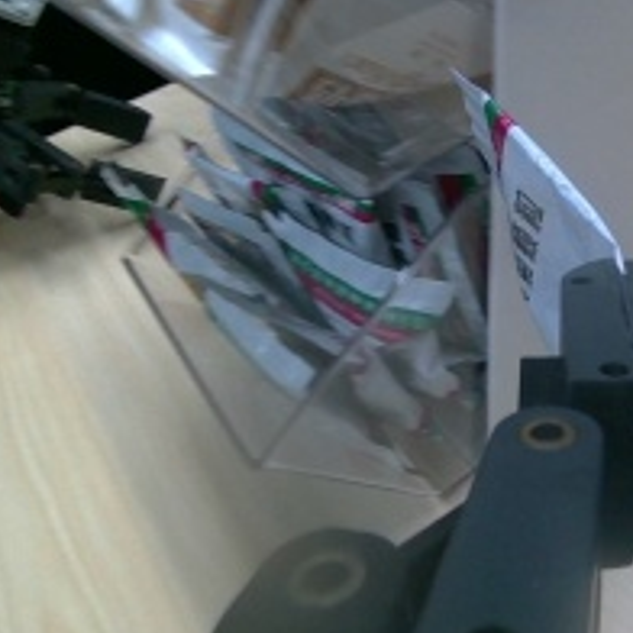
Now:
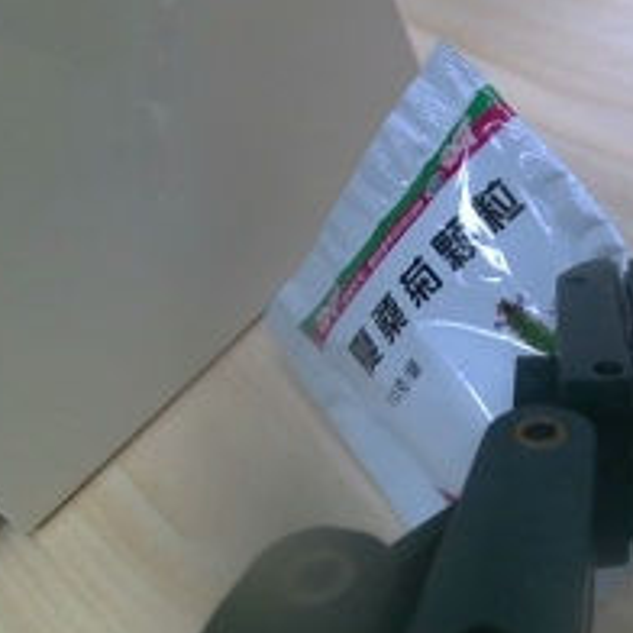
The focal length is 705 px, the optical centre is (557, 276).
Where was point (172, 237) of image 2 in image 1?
hidden
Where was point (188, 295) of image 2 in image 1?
hidden
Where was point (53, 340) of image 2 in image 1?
hidden
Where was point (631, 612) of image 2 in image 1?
out of view
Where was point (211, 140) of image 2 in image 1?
hidden
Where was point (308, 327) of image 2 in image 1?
out of view
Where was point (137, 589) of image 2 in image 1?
hidden
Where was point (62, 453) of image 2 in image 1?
hidden
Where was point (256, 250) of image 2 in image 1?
hidden
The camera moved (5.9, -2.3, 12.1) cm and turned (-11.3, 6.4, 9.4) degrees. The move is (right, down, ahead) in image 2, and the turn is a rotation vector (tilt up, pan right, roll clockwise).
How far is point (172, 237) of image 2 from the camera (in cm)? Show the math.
Same point in image 1: hidden, so can't triangulate
Estimated depth: about 13.5 cm
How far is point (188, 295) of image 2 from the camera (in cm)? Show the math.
Same point in image 1: hidden, so can't triangulate
Estimated depth: about 14.4 cm
